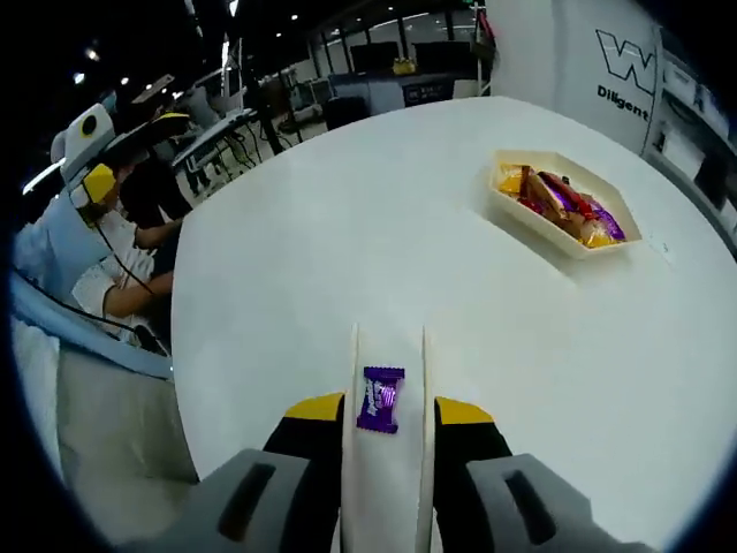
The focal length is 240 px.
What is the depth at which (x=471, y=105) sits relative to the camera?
0.562 meters

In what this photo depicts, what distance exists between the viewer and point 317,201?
0.996ft

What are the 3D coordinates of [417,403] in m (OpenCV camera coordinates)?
(0.023, 0.075, 0.144)

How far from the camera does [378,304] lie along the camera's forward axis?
193 mm

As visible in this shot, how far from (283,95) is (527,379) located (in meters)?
4.579

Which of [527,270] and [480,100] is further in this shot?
[480,100]

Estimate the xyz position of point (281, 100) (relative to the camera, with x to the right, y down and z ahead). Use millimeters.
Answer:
(-1681, -3137, 2926)

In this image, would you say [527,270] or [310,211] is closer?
[527,270]

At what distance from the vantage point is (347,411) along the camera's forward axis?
0.087 metres

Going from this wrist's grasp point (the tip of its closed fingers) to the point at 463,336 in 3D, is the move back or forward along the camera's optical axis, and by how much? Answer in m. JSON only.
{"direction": "forward", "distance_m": 0.038}

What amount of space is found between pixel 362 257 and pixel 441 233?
8.1cm

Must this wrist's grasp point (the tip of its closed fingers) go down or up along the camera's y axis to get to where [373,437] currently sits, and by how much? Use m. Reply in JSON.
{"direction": "down", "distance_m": 0.040}

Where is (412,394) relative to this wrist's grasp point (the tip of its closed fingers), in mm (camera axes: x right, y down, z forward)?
(9, 14, 20)

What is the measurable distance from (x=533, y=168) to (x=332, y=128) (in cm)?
276.2

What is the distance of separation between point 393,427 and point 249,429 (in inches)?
4.39

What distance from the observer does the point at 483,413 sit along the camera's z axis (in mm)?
86

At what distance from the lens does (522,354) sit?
0.149 m

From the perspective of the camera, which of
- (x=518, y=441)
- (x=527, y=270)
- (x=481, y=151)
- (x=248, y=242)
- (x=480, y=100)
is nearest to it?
(x=518, y=441)

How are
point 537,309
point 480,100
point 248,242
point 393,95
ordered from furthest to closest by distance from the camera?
point 393,95
point 480,100
point 248,242
point 537,309

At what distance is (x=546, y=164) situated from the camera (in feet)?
0.875

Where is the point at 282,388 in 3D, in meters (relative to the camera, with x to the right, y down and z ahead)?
(-0.075, 0.076, 0.162)

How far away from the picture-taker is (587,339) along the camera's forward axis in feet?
0.460

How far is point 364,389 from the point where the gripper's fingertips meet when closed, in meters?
0.038

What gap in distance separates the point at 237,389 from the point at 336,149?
1.443 feet

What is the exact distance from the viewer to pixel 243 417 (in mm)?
150

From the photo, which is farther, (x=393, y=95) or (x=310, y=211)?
(x=393, y=95)

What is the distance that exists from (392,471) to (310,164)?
45.8cm
